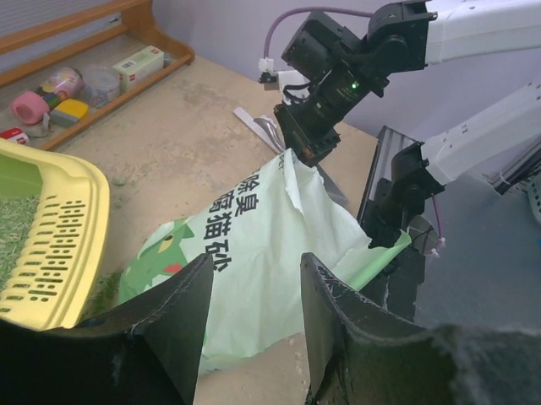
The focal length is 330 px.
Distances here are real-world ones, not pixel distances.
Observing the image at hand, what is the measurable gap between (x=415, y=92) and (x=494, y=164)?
0.861ft

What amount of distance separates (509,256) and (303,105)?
0.513m

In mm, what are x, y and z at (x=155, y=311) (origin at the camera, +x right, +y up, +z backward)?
(-29, -26, -81)

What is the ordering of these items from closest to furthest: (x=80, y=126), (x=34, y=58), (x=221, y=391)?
(x=221, y=391)
(x=80, y=126)
(x=34, y=58)

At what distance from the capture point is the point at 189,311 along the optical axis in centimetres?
10.3

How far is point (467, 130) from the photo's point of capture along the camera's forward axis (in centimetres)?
45.4

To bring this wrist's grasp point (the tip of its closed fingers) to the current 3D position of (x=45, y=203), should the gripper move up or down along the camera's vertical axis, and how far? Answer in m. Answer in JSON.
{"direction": "up", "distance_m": 0.027}

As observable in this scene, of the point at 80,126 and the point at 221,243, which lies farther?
the point at 80,126

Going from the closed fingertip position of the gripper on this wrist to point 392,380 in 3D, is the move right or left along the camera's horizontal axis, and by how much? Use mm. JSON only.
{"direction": "right", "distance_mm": 26}

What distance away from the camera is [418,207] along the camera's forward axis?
52.1 cm

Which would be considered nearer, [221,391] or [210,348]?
[210,348]

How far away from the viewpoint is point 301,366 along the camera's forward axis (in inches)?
16.40

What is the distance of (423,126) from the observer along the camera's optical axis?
773 millimetres

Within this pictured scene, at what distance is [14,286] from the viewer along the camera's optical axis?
12.20 inches

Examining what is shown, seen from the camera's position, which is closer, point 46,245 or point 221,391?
point 46,245

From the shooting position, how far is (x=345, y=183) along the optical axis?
655 mm

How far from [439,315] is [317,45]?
0.434m

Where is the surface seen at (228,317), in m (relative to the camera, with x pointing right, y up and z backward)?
(-0.037, -0.090, -0.262)

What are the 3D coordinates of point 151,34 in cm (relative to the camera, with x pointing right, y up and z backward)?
(-28.2, 39.3, -74.6)

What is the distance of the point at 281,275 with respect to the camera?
25.9 centimetres

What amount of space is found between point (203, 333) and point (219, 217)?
7.56 inches

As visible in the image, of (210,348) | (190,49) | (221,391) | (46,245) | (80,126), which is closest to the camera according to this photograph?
(210,348)

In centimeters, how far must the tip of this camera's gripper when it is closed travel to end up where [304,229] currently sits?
11.6

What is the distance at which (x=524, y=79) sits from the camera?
63.5 centimetres

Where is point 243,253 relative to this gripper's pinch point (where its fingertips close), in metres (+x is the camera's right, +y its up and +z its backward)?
(-0.018, -0.016, -0.132)

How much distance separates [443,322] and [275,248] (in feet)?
1.246

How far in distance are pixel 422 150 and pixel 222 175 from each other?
1.085 ft
